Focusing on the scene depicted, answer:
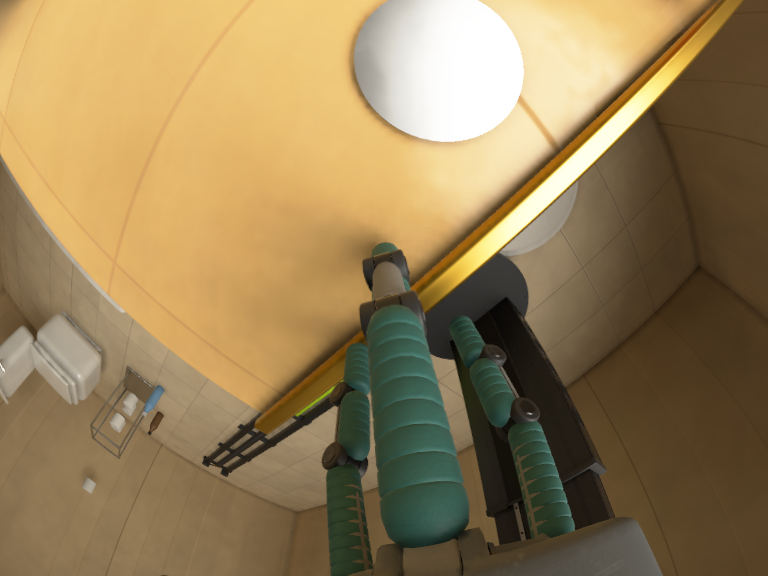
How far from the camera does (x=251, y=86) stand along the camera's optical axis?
5.12 inches

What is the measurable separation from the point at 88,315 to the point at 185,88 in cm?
229.2

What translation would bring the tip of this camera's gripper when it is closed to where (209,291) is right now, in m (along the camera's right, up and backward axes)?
(-0.139, 0.019, -0.020)

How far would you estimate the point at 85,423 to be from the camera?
154.9 centimetres

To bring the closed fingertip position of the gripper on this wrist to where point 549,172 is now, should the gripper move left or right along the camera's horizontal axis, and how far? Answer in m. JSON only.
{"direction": "right", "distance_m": 0.079}

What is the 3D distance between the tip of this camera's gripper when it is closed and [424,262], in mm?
40

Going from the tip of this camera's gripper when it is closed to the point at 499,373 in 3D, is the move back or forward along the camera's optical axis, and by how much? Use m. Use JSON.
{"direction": "back", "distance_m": 0.036}

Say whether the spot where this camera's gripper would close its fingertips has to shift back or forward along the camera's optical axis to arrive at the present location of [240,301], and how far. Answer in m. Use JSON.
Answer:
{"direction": "forward", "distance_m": 0.024}

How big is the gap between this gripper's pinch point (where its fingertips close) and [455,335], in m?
0.03

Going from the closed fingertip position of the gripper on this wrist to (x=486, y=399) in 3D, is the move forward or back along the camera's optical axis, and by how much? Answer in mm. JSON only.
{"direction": "back", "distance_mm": 46}

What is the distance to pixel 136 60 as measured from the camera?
0.11 metres

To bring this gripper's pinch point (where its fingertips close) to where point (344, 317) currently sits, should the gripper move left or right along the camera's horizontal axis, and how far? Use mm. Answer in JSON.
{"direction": "left", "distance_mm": 39}

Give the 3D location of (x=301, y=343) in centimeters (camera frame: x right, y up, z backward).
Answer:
(-6.1, -4.1, -21.5)

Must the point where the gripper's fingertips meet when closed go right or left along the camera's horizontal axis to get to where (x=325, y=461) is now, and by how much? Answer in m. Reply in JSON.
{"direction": "left", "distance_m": 0.039}

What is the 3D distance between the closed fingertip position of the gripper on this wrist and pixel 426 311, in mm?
18

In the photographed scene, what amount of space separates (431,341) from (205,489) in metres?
2.82

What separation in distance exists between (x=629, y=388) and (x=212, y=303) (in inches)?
71.93

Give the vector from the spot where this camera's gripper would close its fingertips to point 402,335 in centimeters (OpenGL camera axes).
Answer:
(-0.7, 1.0, 10.2)

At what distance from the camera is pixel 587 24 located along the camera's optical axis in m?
0.10

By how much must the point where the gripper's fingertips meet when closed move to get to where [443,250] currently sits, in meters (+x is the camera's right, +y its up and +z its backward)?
(0.024, 0.044, -0.004)
